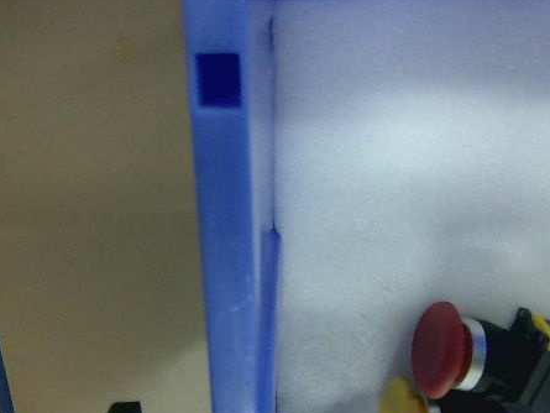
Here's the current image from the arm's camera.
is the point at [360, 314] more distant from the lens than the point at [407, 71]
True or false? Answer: true
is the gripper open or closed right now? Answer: can't tell, since the gripper's fingers aren't clearly in view.
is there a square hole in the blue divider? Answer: yes, near the top
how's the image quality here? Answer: a bit soft and grainy
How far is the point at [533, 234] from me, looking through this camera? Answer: 9.1 in
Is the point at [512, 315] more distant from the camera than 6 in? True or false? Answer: true
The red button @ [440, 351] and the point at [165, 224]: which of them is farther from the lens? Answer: the point at [165, 224]
